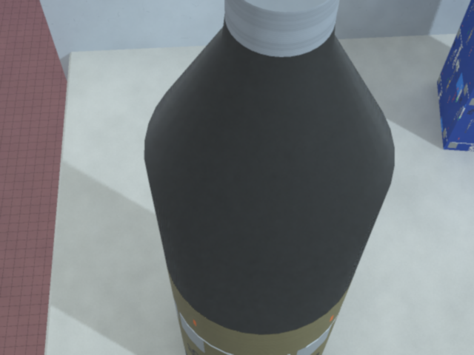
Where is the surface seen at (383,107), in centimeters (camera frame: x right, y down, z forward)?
(11.8, -5.6, 53.1)

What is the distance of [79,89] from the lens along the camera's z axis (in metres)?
0.54

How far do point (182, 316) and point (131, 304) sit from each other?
13.6 cm

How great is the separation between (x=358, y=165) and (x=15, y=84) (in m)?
1.60

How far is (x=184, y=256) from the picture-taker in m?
0.24

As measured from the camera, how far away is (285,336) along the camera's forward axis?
28.2cm

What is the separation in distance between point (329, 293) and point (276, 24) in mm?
130

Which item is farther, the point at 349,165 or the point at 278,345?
the point at 278,345

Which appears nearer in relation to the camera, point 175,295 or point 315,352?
point 175,295

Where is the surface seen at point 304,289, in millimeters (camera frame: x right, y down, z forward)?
(24, 40, 237)

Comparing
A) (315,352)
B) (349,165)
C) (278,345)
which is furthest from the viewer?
(315,352)

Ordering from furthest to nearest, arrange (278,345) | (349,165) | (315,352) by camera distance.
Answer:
(315,352)
(278,345)
(349,165)

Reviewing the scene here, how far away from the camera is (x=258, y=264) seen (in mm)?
214

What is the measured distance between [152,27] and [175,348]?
262 mm

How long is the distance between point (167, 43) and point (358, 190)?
15.05 inches

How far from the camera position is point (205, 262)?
0.23 metres

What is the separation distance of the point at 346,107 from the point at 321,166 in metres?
0.02

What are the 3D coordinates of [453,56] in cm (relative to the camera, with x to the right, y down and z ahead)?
(16.4, -9.2, 49.9)

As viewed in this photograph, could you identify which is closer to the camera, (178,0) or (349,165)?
(349,165)

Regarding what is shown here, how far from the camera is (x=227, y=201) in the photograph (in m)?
0.20

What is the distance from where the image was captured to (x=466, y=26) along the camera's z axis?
47.0cm

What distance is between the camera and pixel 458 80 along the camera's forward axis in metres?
0.48

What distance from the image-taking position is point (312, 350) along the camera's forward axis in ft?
1.07
